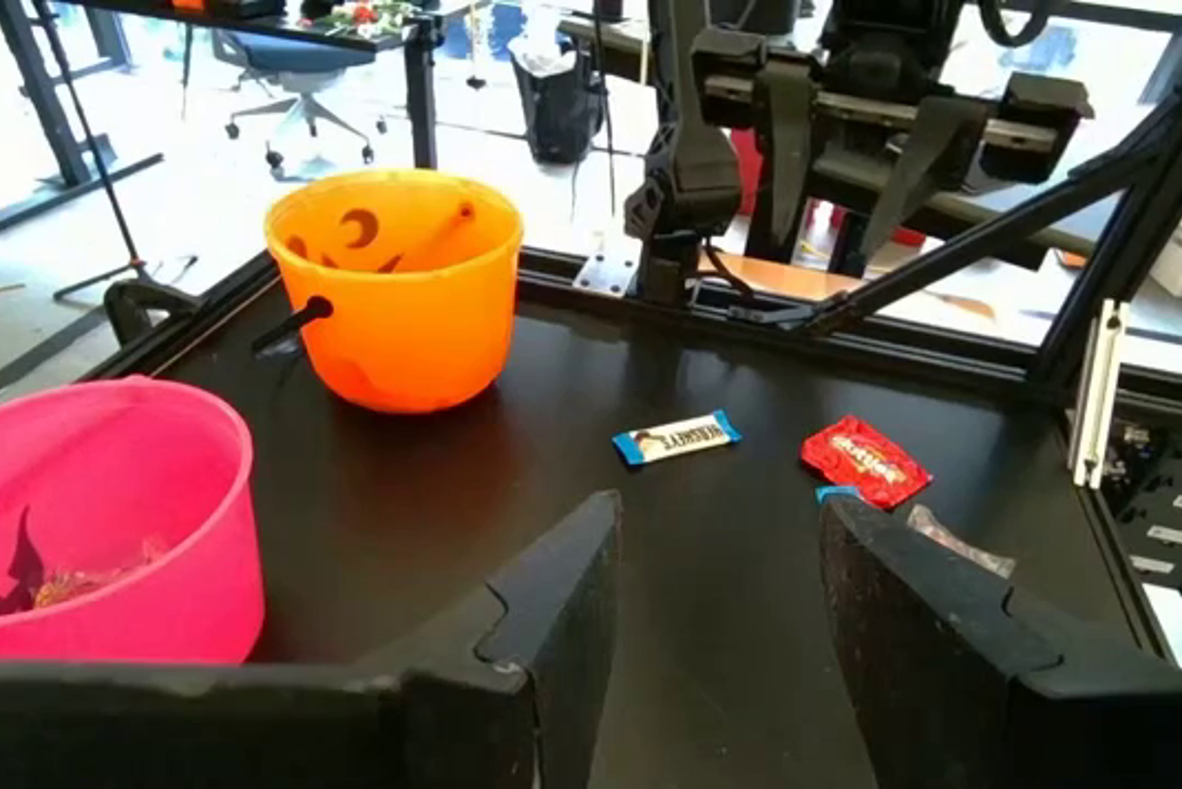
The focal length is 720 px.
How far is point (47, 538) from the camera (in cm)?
37.1
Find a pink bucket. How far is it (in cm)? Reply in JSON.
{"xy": [82, 482], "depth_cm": 37.4}
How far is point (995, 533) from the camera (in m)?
0.506
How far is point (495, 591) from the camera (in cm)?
7.3
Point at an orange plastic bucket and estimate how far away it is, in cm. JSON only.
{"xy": [392, 242], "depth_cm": 58.3}
